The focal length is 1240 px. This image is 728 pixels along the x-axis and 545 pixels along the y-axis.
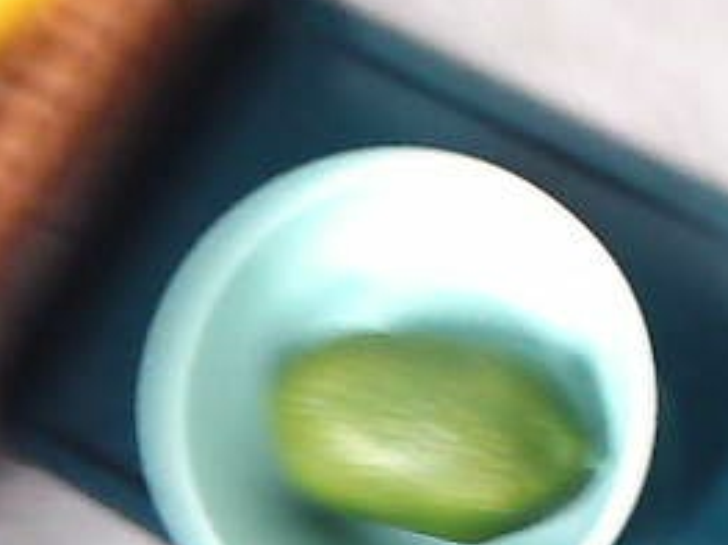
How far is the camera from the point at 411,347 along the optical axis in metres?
0.301

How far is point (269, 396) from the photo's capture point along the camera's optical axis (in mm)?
313

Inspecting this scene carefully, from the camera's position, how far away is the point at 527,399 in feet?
0.963

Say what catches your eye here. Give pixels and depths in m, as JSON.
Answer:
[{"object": "pale teal bowl", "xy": [192, 383], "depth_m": 0.313}, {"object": "avocado", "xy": [438, 432], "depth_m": 0.291}]

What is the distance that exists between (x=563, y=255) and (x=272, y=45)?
5.20 inches

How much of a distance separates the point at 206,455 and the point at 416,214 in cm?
7.9

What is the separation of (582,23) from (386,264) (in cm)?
9.9

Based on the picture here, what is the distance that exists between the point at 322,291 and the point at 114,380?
77mm

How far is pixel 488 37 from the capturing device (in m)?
0.373

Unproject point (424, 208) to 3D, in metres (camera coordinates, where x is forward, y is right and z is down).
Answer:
(0.316, 0.015, -0.016)

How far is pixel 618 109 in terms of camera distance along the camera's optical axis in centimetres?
35.7

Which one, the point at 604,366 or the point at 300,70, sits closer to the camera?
the point at 604,366

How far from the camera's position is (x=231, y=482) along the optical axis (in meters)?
0.315

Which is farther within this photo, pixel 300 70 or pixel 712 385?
pixel 300 70

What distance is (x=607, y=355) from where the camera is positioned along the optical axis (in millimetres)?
297

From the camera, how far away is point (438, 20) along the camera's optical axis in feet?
1.242

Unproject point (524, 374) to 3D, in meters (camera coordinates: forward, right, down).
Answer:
(0.297, 0.038, 0.025)
